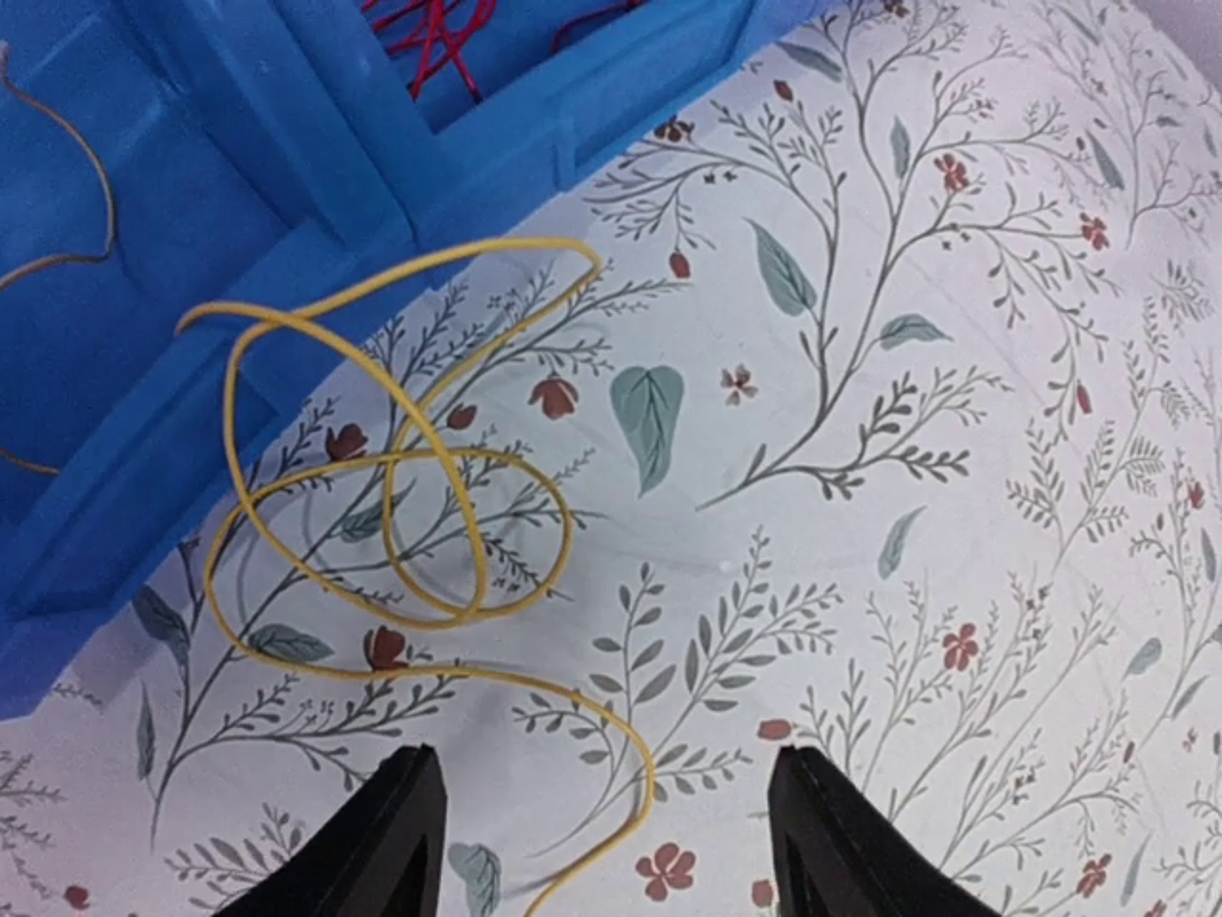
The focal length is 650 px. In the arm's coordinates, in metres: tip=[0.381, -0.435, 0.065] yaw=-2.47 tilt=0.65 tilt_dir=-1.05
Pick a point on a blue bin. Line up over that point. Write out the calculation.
Blue bin: at (197, 142)
Spot straight below the gripper: (580, 706)
Offset right in the picture ≈ -0.124 m
Offset up in the picture ≈ 0.160 m
Picture right, in the arm's axes = (cos(yaw), sin(yaw)) = (cos(-2.47), sin(-2.47)) = (-0.783, -0.622)
Picture up, in the arm's axes = (-sin(yaw), cos(yaw)) = (0.622, -0.783)
Move = offset right × picture right + offset up × picture up = -0.124 × (-0.783, -0.622) + 0.160 × (0.622, -0.783) = (0.197, -0.048) m
New position = tip + move = (0.381, -0.435) + (0.197, -0.048) = (0.578, -0.483) m
Length of the move = √(0.197² + (-0.048)²) = 0.203 m
Lined up to begin with (within 0.02 m)? 0.203 ≥ 0.02, so no
